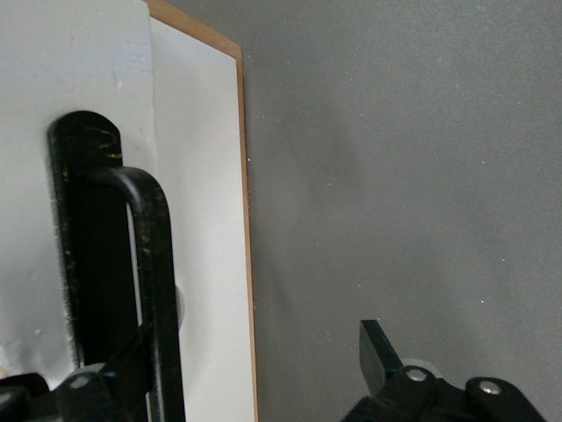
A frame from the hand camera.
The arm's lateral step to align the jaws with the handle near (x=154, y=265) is 4 centimeters to the left.
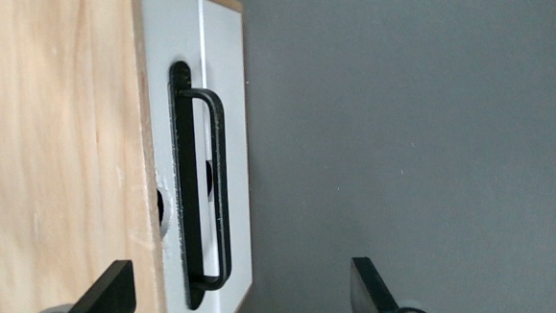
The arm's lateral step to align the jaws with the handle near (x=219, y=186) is 3 centimeters to the left.
